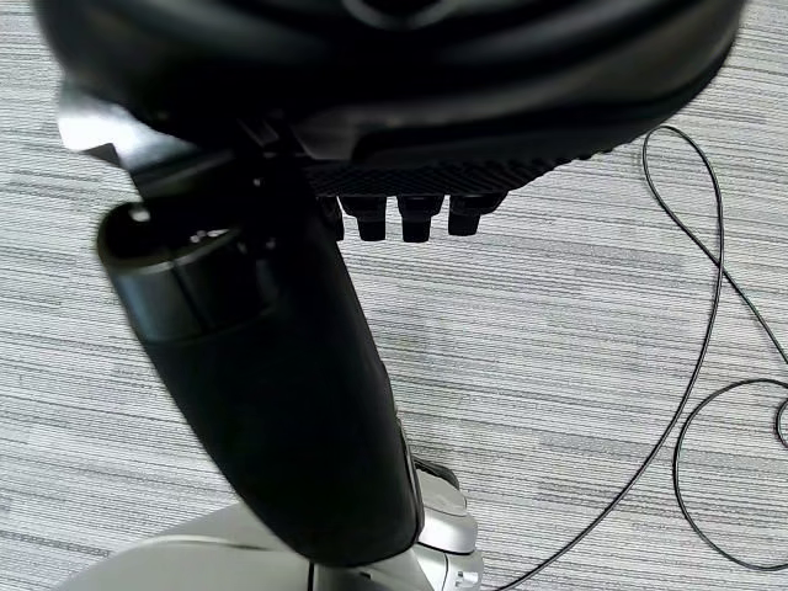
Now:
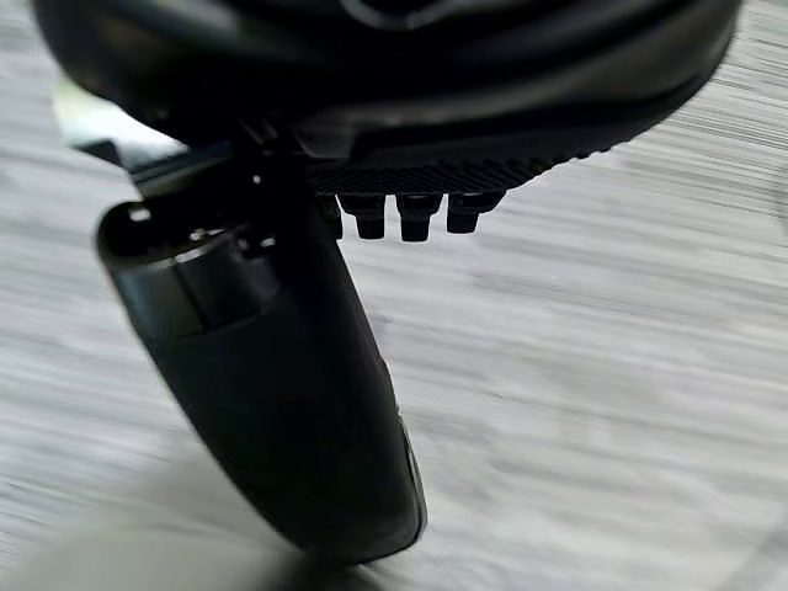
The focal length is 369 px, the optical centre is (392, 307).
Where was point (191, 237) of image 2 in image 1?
on the gripper
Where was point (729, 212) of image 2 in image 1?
[571, 184]
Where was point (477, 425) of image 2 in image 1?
hidden
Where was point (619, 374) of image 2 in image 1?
[451, 350]
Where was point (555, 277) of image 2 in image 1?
[397, 259]
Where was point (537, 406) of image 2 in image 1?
hidden
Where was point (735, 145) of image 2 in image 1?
hidden
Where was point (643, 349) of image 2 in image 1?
[475, 323]
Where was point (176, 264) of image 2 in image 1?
on the gripper
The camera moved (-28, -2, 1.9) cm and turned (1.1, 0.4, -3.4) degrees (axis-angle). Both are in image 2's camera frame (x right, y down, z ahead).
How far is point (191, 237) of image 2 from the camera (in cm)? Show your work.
In image 1: it moves with the camera, so can't triangulate
Estimated depth ≈ 5.2 cm
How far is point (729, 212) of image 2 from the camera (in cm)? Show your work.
In image 1: (571, 184)
Lens distortion: small
Corrected for the turn = (571, 184) rotated by (-1.1, -0.4, 3.4) degrees = (573, 203)
Shift in x = 573 − 729 = -156 px
Pixels from centre = 573 − 392 = 181 px
Depth = (focal length × move right − pixels from centre × move ahead) ÷ shift = (369 × (-28) − 181 × 1.9) ÷ (-156) = (-10332 − 343.9) ÷ (-156) = -10675.9 ÷ (-156) = 68.4 cm
